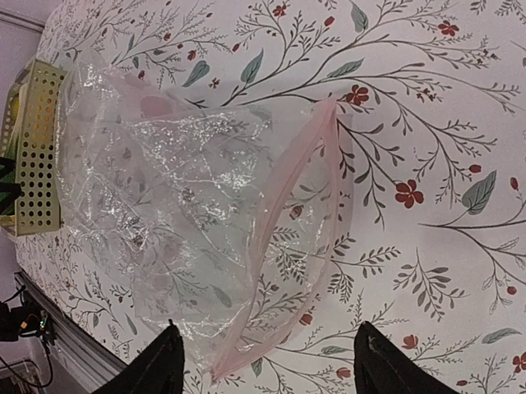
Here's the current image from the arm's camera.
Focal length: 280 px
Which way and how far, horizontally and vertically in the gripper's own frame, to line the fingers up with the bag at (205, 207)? In the gripper's own frame, pointing the fingers straight at the bag at (205, 207) calls for a shift of 0.050 m to the left and 0.021 m down.
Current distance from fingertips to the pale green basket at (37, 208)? Around 0.404 m to the pale green basket at (37, 208).
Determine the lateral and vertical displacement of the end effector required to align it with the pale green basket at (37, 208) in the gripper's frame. In the gripper's frame, pointing the fingers straight at the pale green basket at (37, 208) calls for a shift of 0.333 m to the left and 0.065 m down.
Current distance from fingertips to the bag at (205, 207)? Around 0.156 m to the bag at (205, 207).
